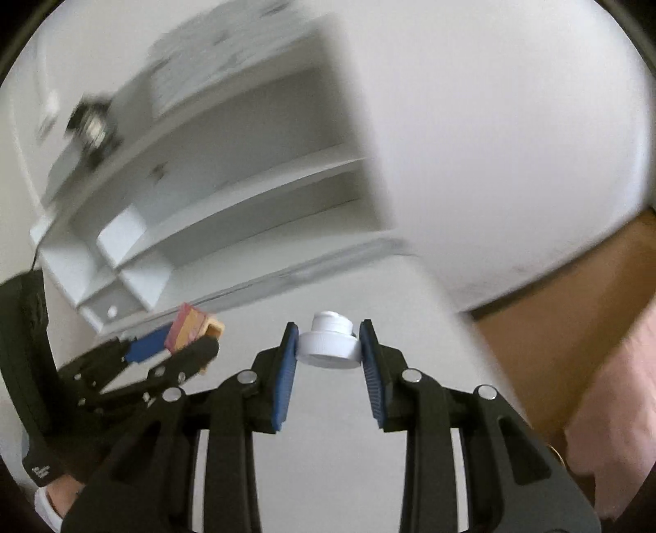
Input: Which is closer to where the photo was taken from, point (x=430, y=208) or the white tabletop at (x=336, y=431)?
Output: the white tabletop at (x=336, y=431)
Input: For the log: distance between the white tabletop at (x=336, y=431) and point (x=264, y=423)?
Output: roughly 173 mm
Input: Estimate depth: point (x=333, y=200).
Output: roughly 500 mm
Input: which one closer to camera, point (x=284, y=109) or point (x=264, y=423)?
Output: point (x=264, y=423)
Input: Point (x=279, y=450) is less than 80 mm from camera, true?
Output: no
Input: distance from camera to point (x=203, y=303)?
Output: roughly 413 mm
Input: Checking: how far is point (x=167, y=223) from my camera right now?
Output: roughly 448 mm
